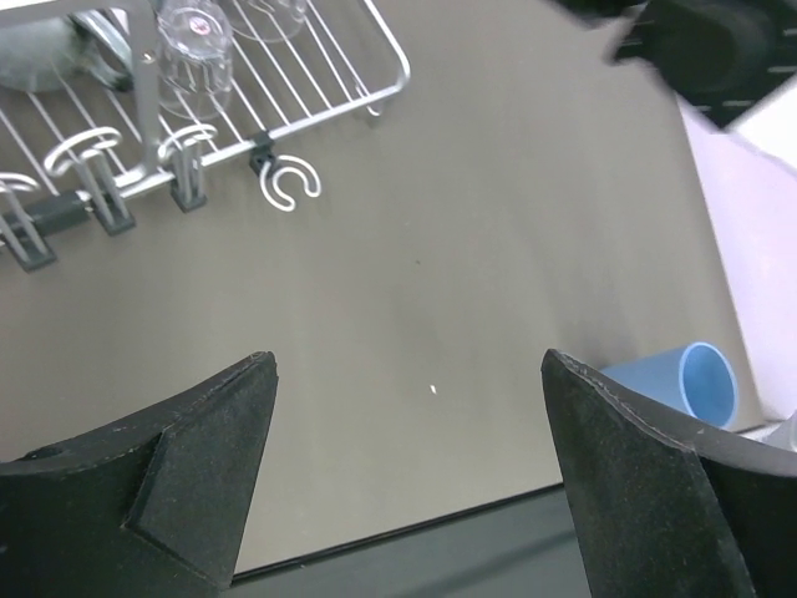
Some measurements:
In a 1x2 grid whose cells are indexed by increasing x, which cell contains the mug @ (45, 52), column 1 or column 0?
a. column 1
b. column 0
b. column 0

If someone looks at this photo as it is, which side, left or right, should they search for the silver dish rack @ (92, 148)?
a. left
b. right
a. left

